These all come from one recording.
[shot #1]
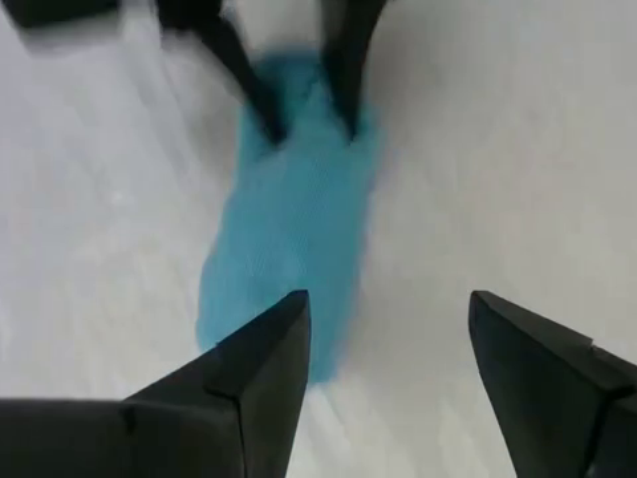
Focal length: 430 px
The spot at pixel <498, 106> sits 21 centimetres from the camera.
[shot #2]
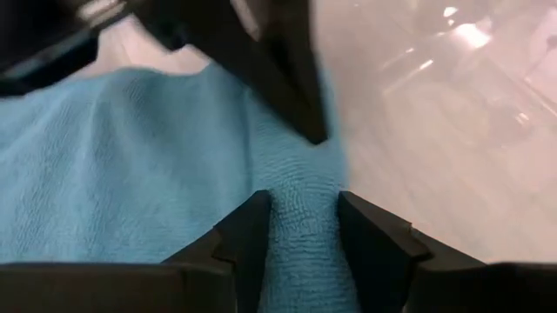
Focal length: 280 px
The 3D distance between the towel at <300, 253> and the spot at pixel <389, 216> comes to 3 centimetres.
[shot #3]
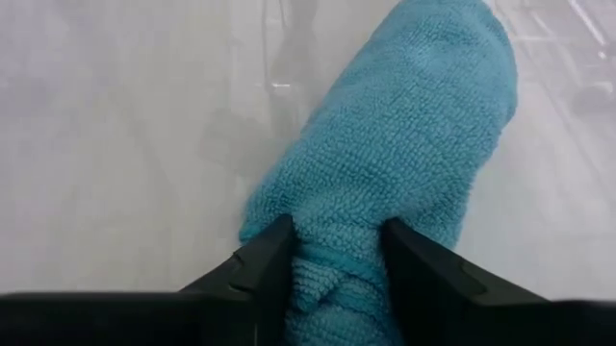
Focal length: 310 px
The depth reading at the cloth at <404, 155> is 10 centimetres.
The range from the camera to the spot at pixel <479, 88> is 12 centimetres.
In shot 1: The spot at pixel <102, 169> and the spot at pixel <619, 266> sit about 27 centimetres from each other.
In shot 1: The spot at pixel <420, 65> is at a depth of 22 centimetres.
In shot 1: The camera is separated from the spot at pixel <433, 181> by 21 centimetres.
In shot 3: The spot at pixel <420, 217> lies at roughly 10 centimetres from the camera.
